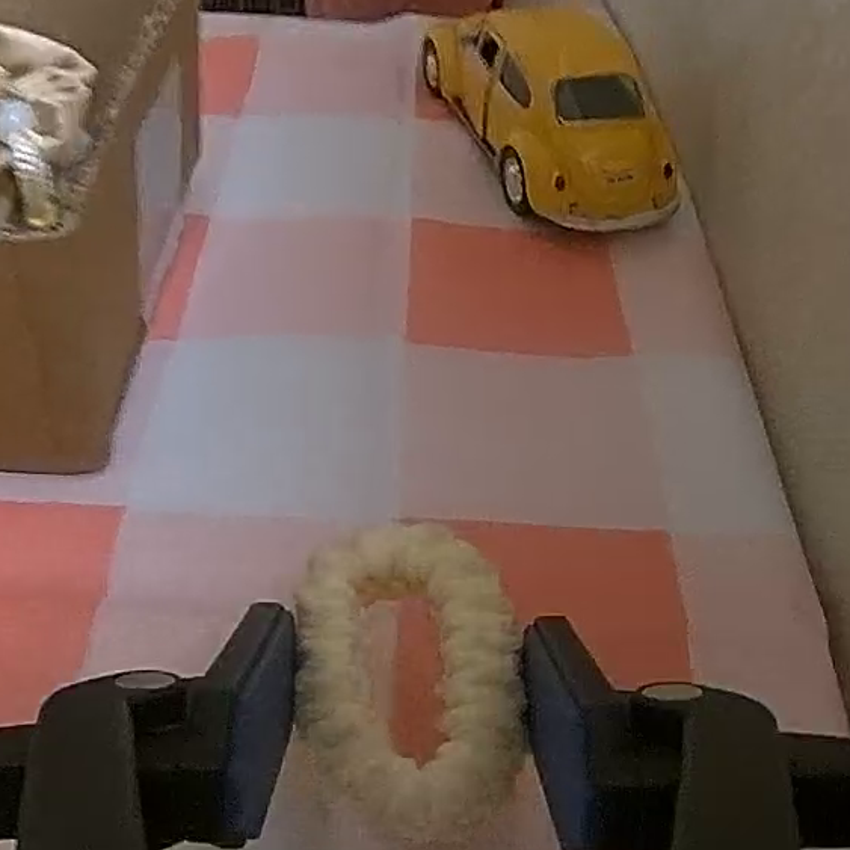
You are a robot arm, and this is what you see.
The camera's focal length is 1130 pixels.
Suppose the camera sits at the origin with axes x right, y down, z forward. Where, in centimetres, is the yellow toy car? 3.9, -6.8, 29.9
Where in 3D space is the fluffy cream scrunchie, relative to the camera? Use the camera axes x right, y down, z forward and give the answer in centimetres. -0.1, 5.2, 18.5
